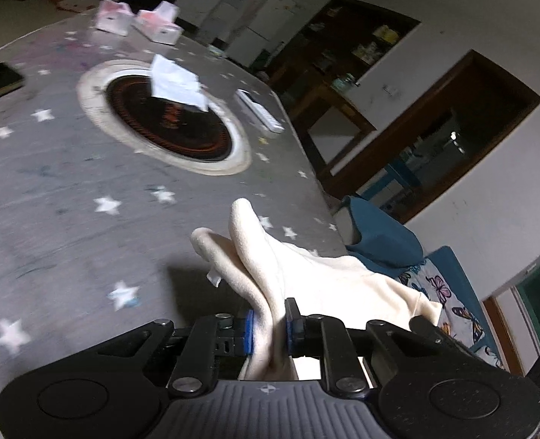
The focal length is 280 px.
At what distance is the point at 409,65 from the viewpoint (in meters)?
2.24

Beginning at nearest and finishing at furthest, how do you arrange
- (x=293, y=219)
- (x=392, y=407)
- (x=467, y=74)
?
(x=392, y=407)
(x=293, y=219)
(x=467, y=74)

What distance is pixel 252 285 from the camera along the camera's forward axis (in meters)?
0.14

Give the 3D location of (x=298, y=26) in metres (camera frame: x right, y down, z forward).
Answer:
(0.485, -3.290, 3.940)

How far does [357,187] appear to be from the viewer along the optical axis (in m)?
2.71

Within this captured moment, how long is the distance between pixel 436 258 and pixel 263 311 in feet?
5.69

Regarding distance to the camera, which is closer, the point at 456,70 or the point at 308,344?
the point at 308,344

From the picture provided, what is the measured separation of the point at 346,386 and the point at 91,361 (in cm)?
6.8

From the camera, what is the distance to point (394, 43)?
2.43 m

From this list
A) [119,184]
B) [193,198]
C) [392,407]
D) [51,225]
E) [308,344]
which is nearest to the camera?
[392,407]

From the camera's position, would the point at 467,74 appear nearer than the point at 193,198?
No

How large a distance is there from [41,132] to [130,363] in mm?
284

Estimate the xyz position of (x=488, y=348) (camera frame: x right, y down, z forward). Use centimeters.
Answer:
(120.5, 68.5, 106.4)

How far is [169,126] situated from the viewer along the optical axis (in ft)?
1.26

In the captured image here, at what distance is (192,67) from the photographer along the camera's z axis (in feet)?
1.99

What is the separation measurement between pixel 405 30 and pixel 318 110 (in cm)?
149.0

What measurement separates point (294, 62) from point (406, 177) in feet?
6.16

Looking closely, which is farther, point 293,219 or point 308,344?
point 293,219

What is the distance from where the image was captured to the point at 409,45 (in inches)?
89.48

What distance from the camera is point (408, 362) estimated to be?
63mm

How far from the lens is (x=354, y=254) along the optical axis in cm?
123.6

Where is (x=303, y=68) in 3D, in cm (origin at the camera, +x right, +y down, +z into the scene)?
(29.0, -132.9, 220.4)

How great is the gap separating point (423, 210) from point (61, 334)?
6.921 ft
